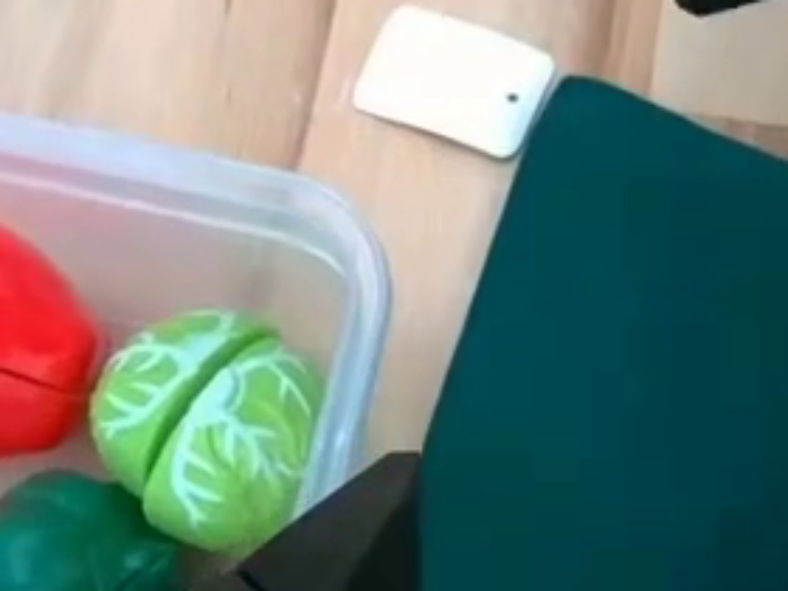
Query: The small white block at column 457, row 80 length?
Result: 5.0 centimetres
